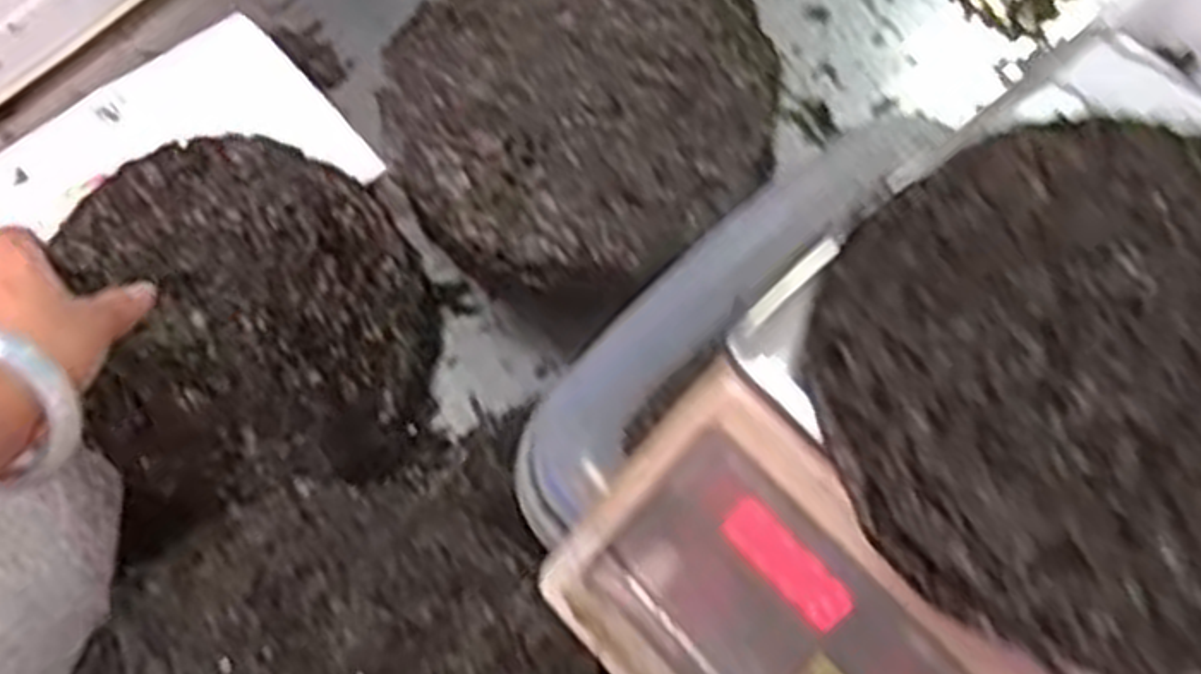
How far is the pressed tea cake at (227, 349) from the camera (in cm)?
71.8
